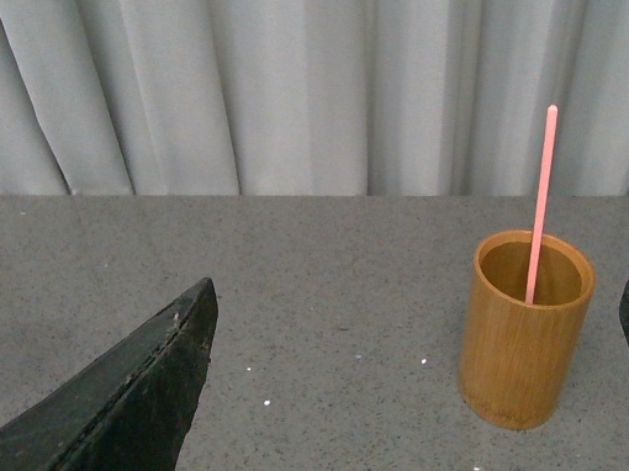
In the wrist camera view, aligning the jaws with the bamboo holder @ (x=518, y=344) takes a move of 9.1cm right and 18.8cm down.
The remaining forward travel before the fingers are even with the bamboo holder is 15.2cm.
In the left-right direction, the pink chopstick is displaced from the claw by 12.4cm right.
